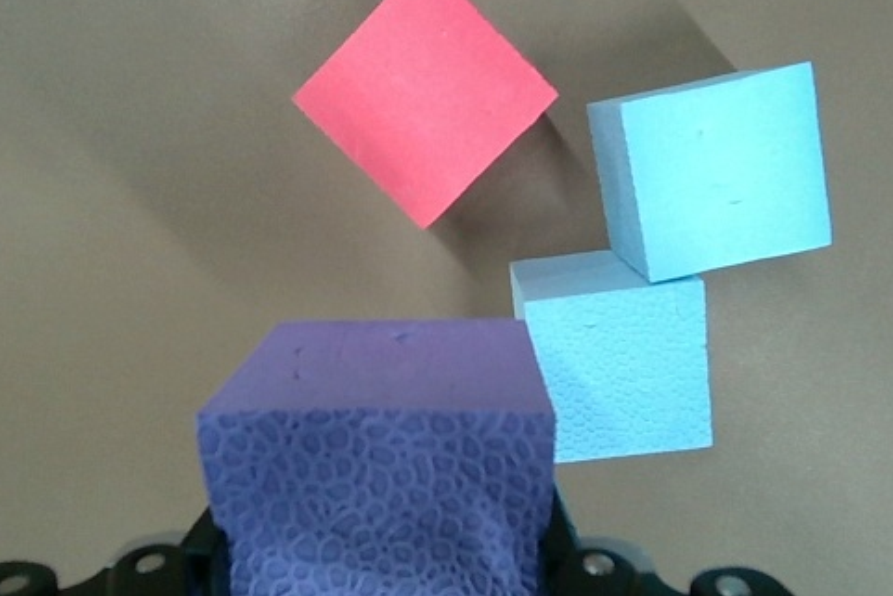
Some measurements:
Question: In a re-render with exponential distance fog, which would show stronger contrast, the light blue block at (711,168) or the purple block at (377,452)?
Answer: The purple block

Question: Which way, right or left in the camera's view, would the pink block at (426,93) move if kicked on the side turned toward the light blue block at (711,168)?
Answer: Left

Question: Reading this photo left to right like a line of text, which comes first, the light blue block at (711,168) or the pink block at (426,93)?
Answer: The pink block

